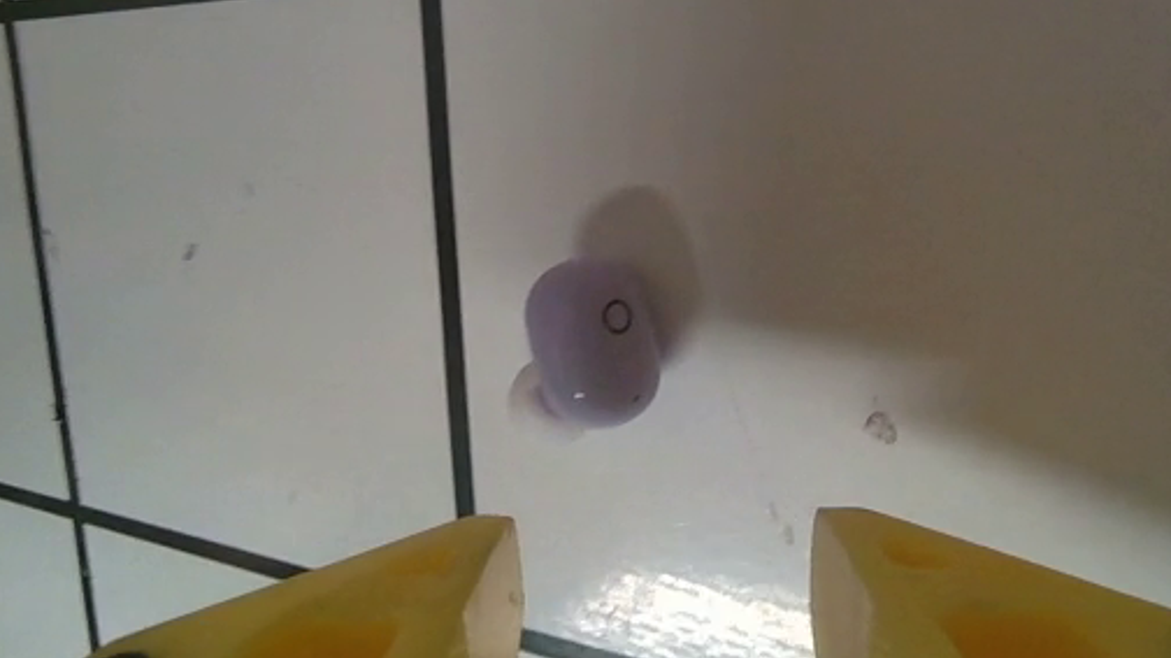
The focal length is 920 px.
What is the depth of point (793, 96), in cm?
10.8
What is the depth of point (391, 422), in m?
0.143
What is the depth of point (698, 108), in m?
0.113
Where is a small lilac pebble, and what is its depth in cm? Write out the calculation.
Pixel: (591, 333)
Opposite edges: (574, 261), (611, 425)
Size in the image = √((611 − 574)² + (425 − 261)²) = 168 px
Actual size ≈ 2.1 cm
Distance = focal length × actual size / size in the image = 920 × 2.1 / 168 = 11.5 cm
